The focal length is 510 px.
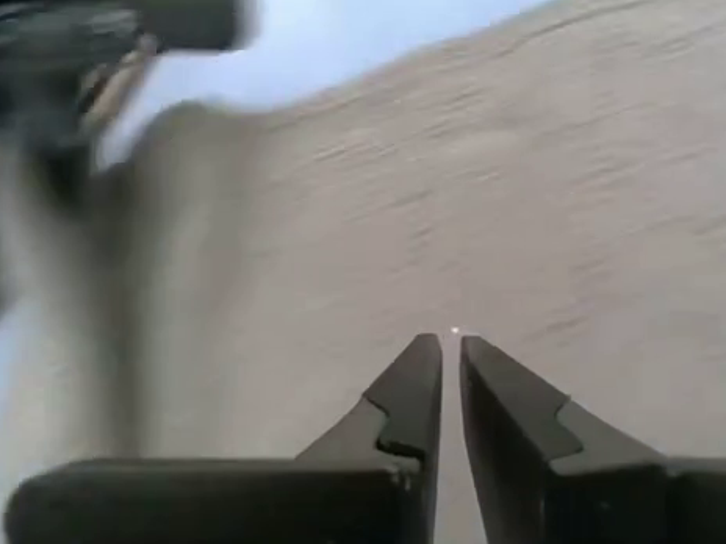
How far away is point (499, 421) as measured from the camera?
0.254 ft

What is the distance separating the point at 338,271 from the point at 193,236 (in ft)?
0.297

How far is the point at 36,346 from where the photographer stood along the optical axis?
0.844 ft

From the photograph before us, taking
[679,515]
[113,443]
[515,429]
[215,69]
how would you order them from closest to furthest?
[679,515] → [515,429] → [113,443] → [215,69]

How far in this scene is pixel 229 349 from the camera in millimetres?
240

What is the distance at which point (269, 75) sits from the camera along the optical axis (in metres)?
0.341

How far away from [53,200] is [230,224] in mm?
82

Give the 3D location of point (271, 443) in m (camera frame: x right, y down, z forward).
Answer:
(-0.037, 0.070, 0.210)

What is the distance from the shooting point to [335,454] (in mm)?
59

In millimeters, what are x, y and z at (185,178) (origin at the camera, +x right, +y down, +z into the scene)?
(-103, -55, 302)

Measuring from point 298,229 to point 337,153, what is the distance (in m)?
0.052

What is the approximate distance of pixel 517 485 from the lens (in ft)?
0.236

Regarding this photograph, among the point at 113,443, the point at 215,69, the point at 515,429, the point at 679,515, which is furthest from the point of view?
the point at 215,69

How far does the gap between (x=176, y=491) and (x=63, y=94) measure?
8.59 inches

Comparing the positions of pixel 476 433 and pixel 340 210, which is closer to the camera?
pixel 476 433

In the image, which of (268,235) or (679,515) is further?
(268,235)

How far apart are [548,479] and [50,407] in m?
0.242

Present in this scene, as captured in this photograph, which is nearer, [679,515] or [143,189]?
[679,515]

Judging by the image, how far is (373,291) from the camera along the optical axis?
0.769 feet

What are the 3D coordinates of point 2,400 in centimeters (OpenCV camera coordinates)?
(-16.9, 6.1, 24.6)

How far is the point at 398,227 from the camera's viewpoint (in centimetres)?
24.9

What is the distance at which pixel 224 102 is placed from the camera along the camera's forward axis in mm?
338

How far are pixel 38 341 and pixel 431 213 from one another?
204 mm
